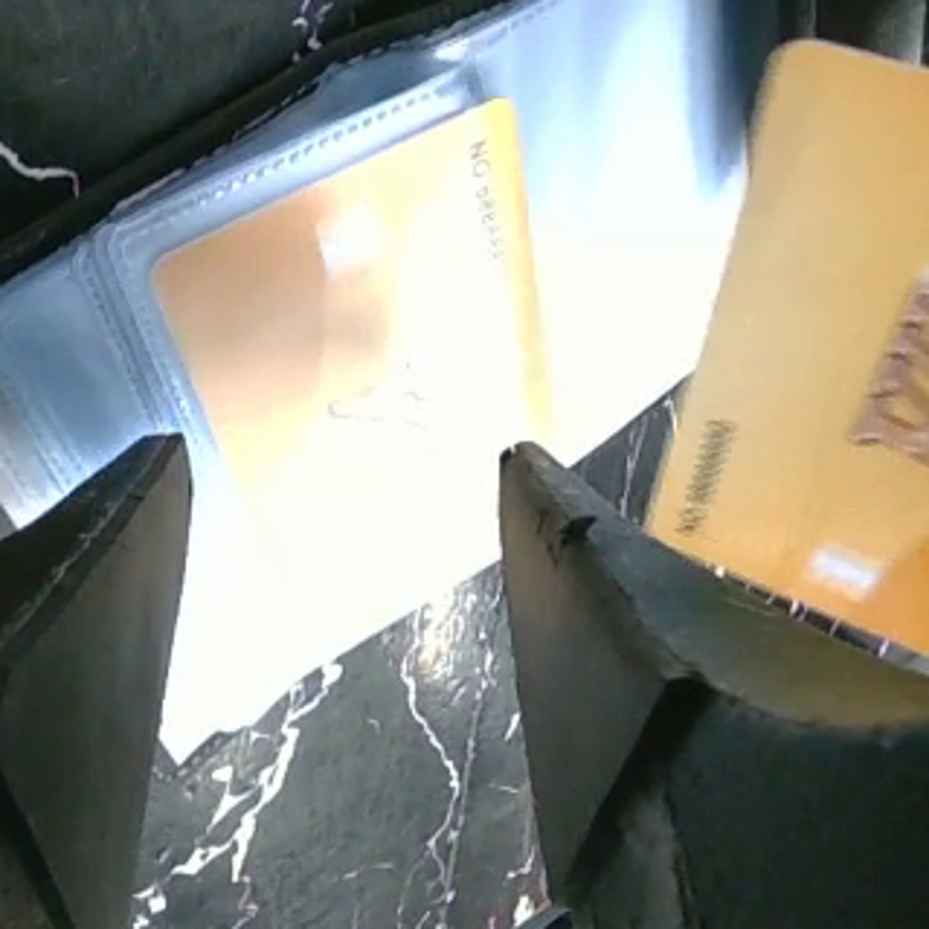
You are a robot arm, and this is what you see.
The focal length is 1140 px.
- As seen in the picture, which way should the gripper move horizontally to make room between itself and the card holder located at 611,164?
- left
- vertically in the picture, does the credit card located at 872,364 go down or up to reach the card holder located at 611,164?
- up
- If the robot picked up the card holder located at 611,164, would it need to carry it left or right to reach the credit card located at 872,364?
- right
- Advancing 9 cm: do the gripper fingertips pass the card holder located at 611,164? Yes or no?
- yes
